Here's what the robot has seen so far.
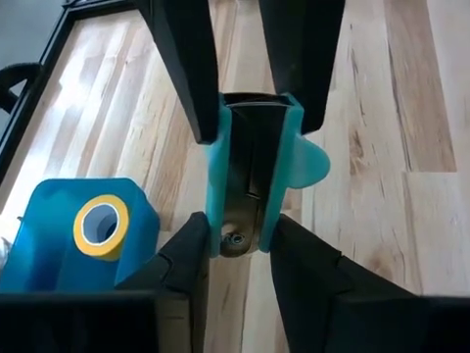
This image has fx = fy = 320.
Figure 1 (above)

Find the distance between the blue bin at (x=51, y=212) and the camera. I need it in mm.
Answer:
Close to 332 mm.
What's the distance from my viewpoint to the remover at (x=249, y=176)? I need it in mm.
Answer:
Around 84 mm.
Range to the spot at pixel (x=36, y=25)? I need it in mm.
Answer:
Around 2374 mm.
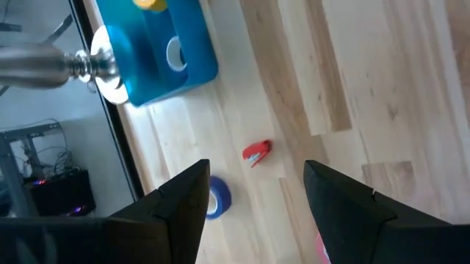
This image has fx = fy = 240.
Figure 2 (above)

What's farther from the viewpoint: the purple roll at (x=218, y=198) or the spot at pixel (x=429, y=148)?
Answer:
Probably the purple roll at (x=218, y=198).
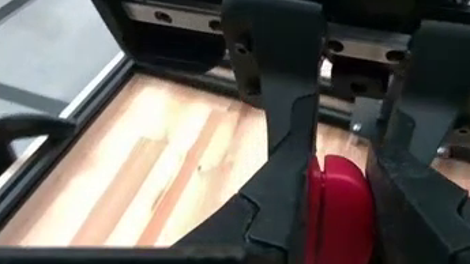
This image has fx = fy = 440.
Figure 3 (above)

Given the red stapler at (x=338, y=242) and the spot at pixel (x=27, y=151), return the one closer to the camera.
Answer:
The red stapler at (x=338, y=242) sits closer.
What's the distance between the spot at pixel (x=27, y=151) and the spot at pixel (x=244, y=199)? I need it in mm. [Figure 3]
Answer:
494 mm
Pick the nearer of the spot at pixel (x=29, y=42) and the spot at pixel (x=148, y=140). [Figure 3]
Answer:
The spot at pixel (x=148, y=140) is the nearer one.
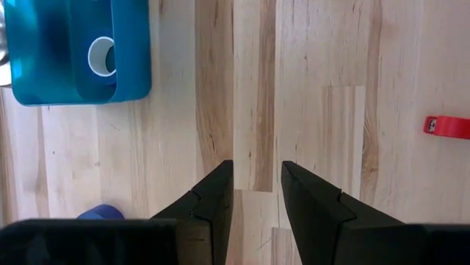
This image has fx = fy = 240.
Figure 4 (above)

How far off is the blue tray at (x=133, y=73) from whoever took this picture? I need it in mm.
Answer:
Close to 242 mm.
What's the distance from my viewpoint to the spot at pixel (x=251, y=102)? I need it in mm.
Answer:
Its depth is about 255 mm.
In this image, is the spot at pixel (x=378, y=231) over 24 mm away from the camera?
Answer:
yes
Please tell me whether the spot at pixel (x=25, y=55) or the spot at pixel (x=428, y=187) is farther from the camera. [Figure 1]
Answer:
The farther one is the spot at pixel (x=25, y=55).
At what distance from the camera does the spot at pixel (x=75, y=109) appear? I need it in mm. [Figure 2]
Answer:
I'd say 2458 mm.
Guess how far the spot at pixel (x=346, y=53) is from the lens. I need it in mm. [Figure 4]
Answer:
Close to 230 mm.
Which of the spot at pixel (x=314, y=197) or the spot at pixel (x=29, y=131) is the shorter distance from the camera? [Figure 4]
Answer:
The spot at pixel (x=314, y=197) is closest.
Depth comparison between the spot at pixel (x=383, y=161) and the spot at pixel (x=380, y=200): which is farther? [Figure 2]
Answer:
The spot at pixel (x=383, y=161), by depth.
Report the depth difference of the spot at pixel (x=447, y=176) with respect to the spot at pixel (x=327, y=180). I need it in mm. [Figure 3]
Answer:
Roughly 430 mm farther from the camera.
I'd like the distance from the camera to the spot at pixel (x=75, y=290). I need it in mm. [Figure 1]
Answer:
Around 323 mm.
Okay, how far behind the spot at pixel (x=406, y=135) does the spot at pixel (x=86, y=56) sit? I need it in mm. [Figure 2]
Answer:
The gap is 127 mm.
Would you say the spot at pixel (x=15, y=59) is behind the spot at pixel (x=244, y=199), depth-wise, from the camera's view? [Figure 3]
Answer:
yes
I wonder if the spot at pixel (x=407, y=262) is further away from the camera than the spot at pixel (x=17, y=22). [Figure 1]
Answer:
no
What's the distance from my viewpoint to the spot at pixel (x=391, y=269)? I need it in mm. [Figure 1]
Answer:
About 272 mm from the camera.
